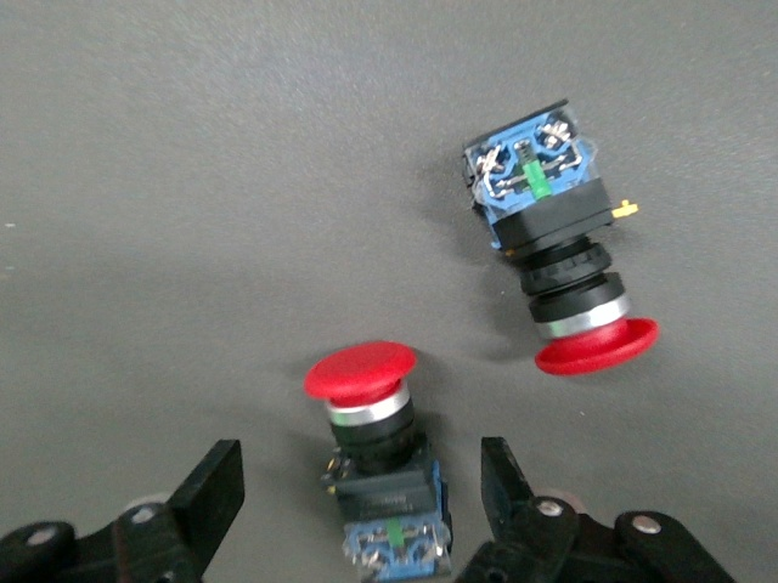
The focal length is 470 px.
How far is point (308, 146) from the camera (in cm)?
17.1
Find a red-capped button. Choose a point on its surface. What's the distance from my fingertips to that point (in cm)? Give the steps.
Where the fingertips would meet: pixel (363, 474), depth ≈ 16.4 cm
Red-capped button: pixel (362, 373), depth ≈ 15.5 cm
Ahead = object depth − fingertip depth = 15.5 − 16.4 = -0.9 cm
Right of the fingertips ≈ 0.0 cm
Down from the fingertips ≈ -3.7 cm
Total distance = √(ahead² + right² + down²) = √((-0.9)² + 0.0² + (-3.7)²) = 3.8 cm
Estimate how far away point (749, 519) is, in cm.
17.1
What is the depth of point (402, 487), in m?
0.155
